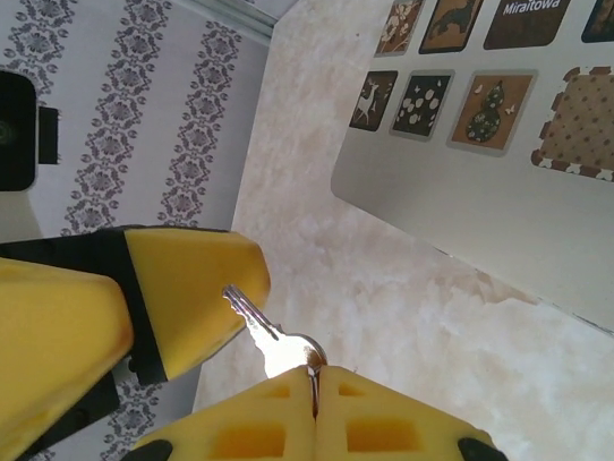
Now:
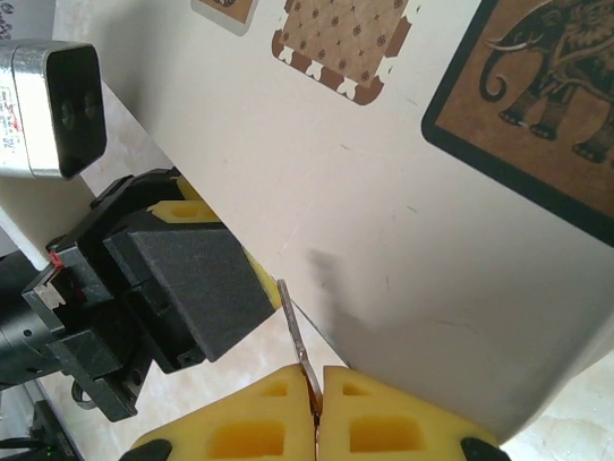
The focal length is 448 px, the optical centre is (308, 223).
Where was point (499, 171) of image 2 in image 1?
out of view
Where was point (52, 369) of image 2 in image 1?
hidden
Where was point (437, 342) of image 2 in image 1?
out of view
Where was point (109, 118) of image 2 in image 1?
[303, 228]
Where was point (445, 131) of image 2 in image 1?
out of view
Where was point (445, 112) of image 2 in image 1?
out of view
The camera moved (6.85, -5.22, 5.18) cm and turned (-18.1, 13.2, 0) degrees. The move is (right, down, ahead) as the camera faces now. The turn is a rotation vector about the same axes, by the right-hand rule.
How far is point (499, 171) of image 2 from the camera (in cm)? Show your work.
Same point in image 1: out of view, so can't triangulate
Depth ≈ 7.5 cm
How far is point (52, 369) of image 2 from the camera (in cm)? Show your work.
Same point in image 1: hidden, so can't triangulate
Depth ≈ 18.2 cm
